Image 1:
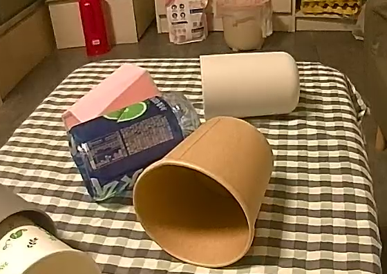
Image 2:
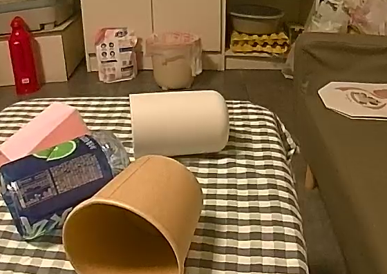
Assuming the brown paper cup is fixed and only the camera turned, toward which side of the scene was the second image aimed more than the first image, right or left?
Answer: right
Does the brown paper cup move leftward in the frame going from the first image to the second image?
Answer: yes
